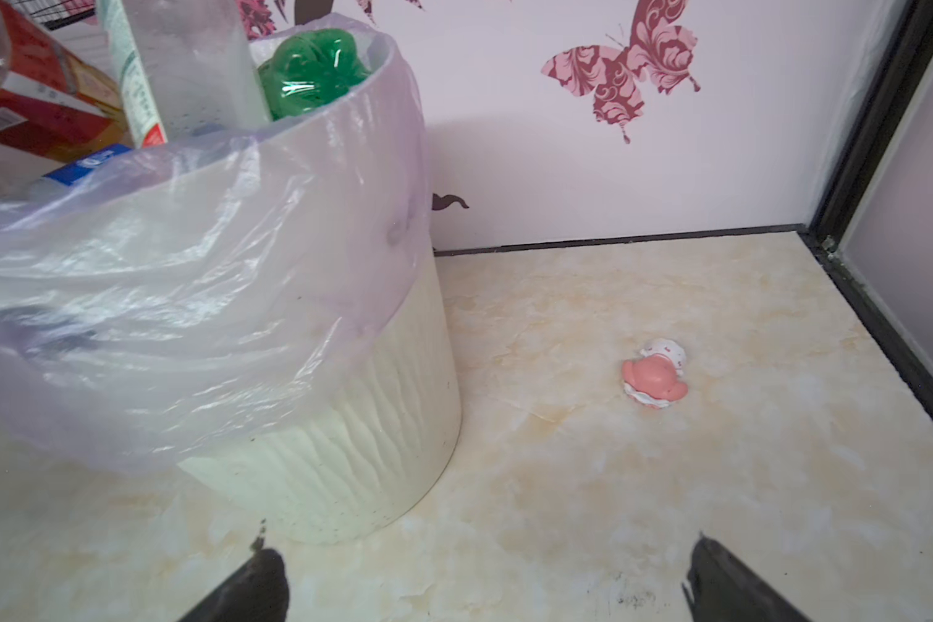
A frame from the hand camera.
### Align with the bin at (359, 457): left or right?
left

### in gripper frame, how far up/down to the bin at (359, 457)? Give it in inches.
4.3 in down

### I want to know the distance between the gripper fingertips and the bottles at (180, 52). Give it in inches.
10.6 in

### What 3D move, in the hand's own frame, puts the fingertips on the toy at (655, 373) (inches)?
6.0 in right, 4.6 in down and 10.7 in forward

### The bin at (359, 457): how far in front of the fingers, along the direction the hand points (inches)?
6.1 in

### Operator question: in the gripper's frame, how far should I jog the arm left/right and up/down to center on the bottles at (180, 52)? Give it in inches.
6.3 in left and 4.4 in up

